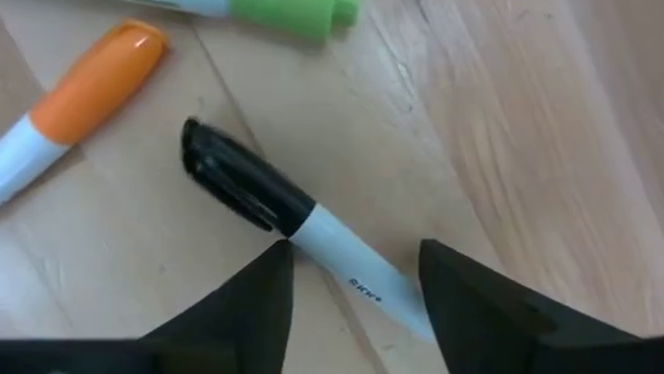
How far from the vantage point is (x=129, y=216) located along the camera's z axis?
0.351 feet

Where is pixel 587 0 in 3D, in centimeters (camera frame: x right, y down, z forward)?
(6.4, -4.7, 10.1)

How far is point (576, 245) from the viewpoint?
112 millimetres

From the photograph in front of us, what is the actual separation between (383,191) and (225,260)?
48 millimetres

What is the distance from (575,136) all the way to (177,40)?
0.107 m

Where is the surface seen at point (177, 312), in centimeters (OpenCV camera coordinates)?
(-4.4, 3.6, 11.2)

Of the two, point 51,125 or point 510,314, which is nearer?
point 510,314

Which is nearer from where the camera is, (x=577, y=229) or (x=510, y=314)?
(x=510, y=314)

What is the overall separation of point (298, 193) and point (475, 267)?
4.4 centimetres

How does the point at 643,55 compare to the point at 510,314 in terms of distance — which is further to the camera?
the point at 643,55

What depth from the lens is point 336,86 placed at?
103 millimetres

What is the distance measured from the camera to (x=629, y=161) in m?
0.108

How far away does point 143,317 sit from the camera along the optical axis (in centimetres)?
11.2

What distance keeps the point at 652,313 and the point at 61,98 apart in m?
0.169

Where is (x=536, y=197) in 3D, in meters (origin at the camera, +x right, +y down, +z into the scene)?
(0.055, 0.003, 0.109)

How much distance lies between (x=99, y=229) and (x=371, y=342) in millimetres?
83

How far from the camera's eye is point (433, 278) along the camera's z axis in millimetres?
95

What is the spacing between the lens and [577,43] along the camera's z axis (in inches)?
4.04

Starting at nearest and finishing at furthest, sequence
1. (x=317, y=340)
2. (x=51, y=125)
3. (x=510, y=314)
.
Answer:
(x=510, y=314) < (x=51, y=125) < (x=317, y=340)

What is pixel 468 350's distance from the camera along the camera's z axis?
0.080 m

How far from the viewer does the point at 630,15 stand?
0.334 feet

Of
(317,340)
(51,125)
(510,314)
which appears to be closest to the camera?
(510,314)

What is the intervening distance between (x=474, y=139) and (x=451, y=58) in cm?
2.2
